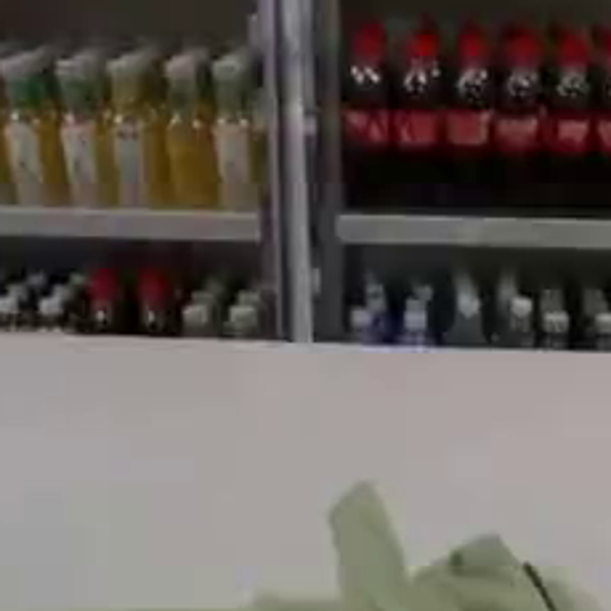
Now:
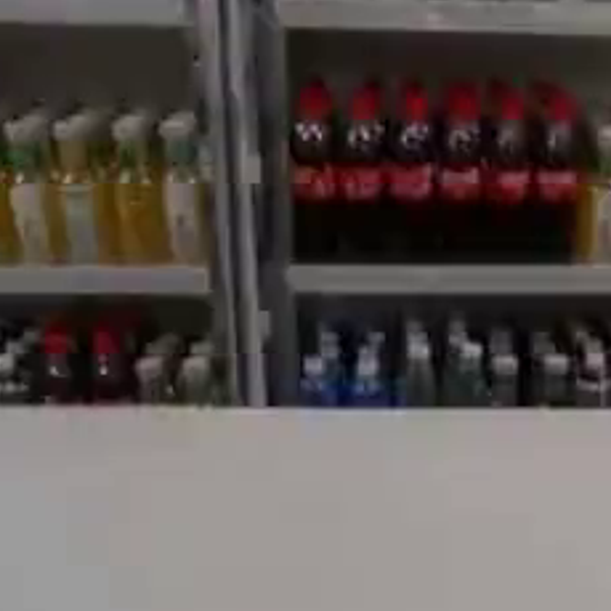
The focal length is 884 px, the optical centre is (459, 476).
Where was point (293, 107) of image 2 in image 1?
[347, 50]
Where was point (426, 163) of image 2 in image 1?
[483, 109]
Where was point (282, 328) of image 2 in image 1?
[330, 278]
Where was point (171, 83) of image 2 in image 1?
[226, 22]
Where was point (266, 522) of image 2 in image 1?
[321, 459]
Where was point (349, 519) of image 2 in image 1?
[406, 459]
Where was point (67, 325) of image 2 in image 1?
[114, 270]
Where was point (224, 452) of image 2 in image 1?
[276, 390]
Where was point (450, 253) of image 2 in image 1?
[504, 205]
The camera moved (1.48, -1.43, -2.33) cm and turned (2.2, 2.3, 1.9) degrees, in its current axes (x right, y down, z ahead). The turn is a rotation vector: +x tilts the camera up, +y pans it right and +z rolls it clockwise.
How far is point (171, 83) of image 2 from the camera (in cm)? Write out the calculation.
Same point in image 1: (226, 22)
Lens distortion: small
Without the rotation = (226, 22) rotated by (-2.2, -2.3, -1.9) degrees = (178, 68)
Disparity in y = 68 - 83 = -15 px
Pixels from centre = 68 - 476 = -408 px
Depth = (focal length × move down - pixels from centre × move ahead) / disparity = (884 × (-1.43) - (-408) × (-2.33)) / (-15) = (-1264.12 - 950.64) / (-15) = -2214.76 / (-15) = 147.7 cm
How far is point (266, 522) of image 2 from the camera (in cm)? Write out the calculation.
Same point in image 1: (321, 459)
Lens distortion: small
Without the rotation = (321, 459) rotated by (-2.2, -2.3, -1.9) degrees = (284, 498)
Disparity in y = 498 - 522 = -24 px
Pixels from centre = 498 - 476 = 22 px
Depth = (focal length × move down - pixels from centre × move ahead) / disparity = (884 × (-1.43) - 22 × (-2.33)) / (-24) = (-1264.12 - (-51.26)) / (-24) = -1212.86 / (-24) = 50.5 cm
